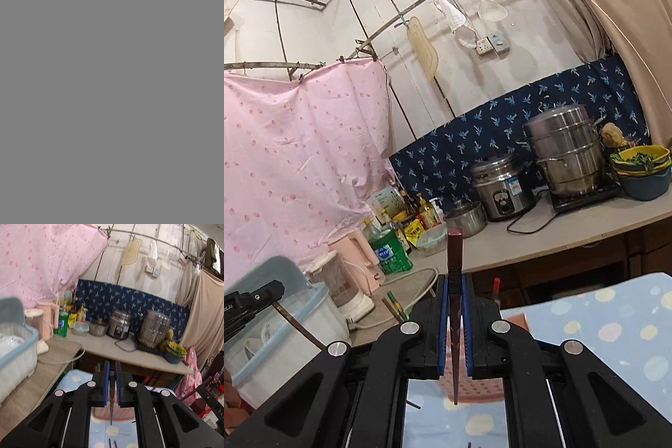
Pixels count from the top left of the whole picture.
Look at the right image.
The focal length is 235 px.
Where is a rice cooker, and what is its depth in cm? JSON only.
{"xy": [501, 194], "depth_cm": 95.0}
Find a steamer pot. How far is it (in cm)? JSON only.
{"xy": [567, 152], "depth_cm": 71.8}
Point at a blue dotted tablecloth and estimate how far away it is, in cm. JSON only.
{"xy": [643, 329], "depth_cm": 28.6}
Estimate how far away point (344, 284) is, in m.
0.714
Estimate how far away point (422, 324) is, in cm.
8.2
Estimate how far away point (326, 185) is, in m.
0.924
